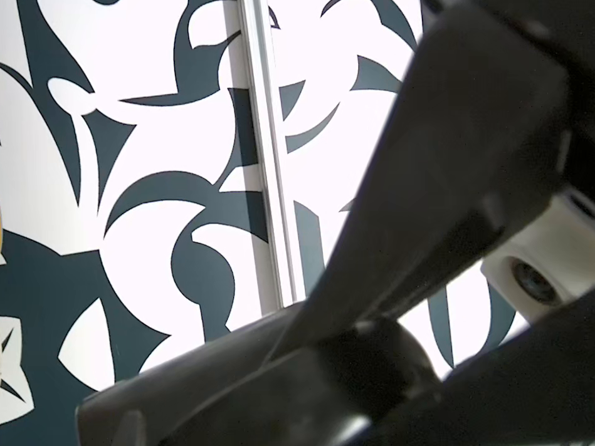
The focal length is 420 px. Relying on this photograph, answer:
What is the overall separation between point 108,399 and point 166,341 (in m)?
0.447

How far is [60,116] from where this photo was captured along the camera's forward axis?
457 mm

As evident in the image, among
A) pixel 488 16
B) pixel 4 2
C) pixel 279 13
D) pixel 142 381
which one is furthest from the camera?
pixel 279 13

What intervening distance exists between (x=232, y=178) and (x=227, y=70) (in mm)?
128

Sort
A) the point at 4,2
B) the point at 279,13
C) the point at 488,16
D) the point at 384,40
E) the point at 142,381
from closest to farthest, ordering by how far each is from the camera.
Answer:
1. the point at 488,16
2. the point at 142,381
3. the point at 4,2
4. the point at 279,13
5. the point at 384,40

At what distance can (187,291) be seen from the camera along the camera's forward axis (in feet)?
1.709

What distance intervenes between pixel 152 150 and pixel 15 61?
0.185 meters

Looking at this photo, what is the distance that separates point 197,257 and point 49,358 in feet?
0.706

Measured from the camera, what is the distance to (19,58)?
437mm

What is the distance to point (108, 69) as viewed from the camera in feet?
1.562

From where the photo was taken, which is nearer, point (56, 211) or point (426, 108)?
point (426, 108)

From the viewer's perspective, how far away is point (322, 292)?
8.4cm

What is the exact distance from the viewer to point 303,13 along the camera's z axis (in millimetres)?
557

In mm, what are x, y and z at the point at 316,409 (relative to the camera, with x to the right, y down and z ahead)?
(3, 31, 76)

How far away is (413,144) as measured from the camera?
0.238 feet

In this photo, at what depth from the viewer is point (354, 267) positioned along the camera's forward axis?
80 mm

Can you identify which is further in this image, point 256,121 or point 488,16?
point 256,121

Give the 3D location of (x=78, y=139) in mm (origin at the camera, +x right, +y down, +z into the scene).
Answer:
(-265, -95, 465)

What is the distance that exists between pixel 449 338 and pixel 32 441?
558 millimetres

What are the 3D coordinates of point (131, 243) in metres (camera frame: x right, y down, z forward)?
(-0.208, 0.024, 0.493)

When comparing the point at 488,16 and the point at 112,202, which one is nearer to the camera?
the point at 488,16

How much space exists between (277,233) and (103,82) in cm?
27.5

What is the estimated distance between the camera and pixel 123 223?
48.9 centimetres
